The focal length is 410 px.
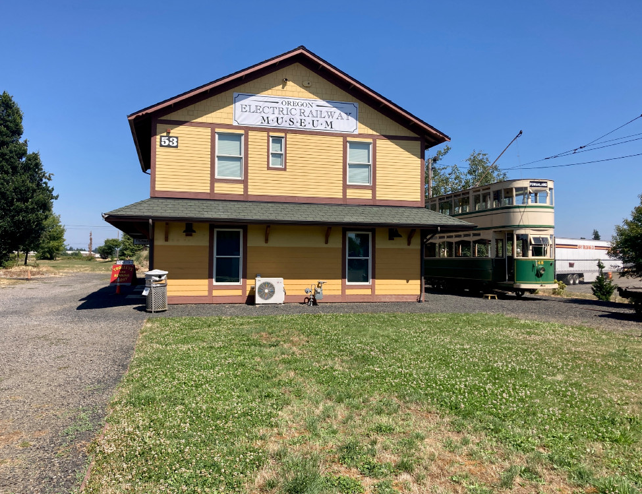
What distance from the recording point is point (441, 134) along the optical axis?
17.5m

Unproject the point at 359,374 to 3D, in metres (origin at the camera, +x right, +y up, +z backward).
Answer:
(0.64, -2.11, -6.71)

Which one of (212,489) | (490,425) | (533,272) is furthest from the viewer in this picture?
(533,272)

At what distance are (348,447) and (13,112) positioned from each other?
44757 mm

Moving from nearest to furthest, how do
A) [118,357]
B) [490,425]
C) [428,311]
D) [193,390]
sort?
[490,425]
[193,390]
[118,357]
[428,311]

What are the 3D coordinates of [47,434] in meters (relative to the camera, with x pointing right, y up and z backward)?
(-2.97, -2.04, -4.43)

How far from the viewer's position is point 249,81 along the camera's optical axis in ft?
54.1

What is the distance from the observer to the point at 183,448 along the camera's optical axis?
4.03 m

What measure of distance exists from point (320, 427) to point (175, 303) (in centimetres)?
1205

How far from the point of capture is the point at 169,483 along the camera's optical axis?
11.1ft

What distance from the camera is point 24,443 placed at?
421 cm

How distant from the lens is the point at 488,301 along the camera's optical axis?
61.1 feet

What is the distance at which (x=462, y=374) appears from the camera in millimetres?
6777

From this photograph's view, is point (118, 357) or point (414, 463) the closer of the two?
point (414, 463)

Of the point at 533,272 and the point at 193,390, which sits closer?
the point at 193,390

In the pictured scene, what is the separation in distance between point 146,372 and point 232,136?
11597 millimetres

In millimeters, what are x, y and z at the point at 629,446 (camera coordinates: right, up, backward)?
(3279, -2124, -4261)

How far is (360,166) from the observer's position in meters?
17.4

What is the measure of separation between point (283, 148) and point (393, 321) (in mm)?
8557

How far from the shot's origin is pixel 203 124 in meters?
16.0

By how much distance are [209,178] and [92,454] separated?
13125 mm

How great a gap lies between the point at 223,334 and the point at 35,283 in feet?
74.1
